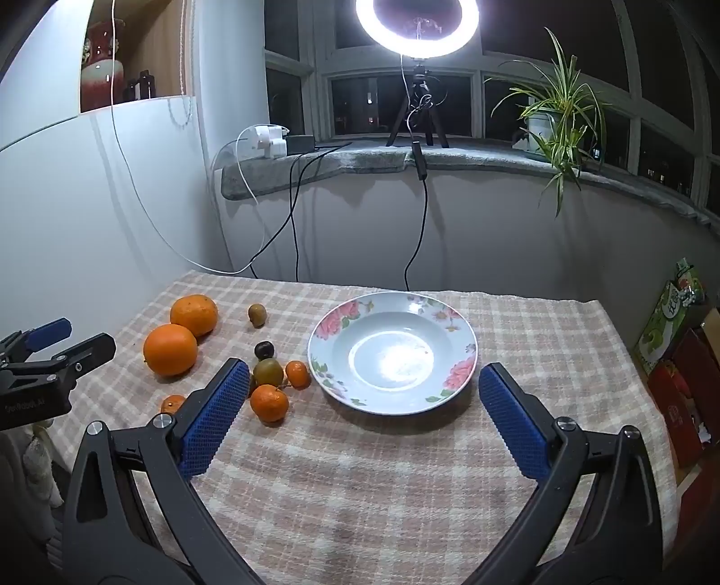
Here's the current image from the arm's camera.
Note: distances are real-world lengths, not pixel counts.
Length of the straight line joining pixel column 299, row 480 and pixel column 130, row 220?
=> 0.509 m
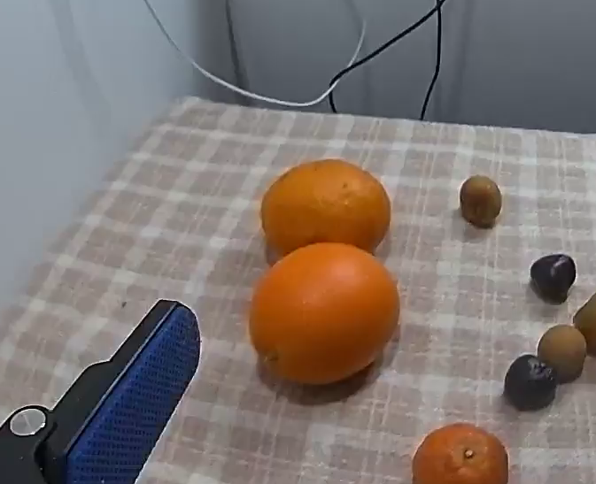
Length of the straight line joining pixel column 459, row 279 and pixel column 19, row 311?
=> 0.277 m
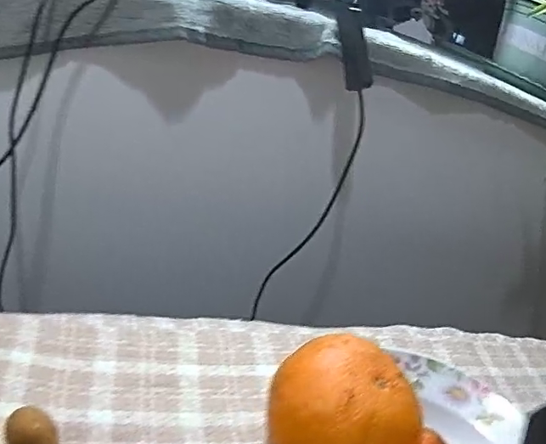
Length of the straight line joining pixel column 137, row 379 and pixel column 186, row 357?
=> 0.037 m
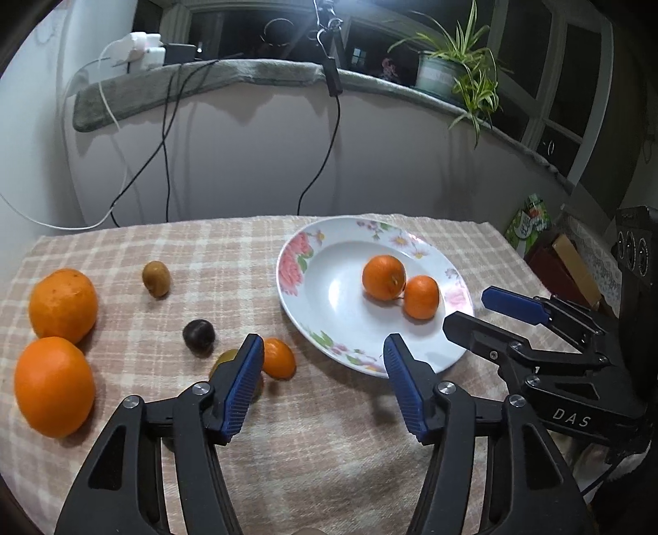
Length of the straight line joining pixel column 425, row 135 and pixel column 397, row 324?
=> 0.408 m
